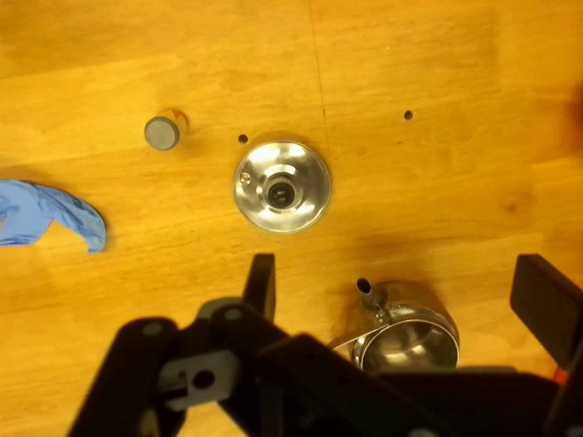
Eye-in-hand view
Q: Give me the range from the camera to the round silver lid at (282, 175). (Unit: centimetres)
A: 41.9 centimetres
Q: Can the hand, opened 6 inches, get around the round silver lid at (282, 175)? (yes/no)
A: yes
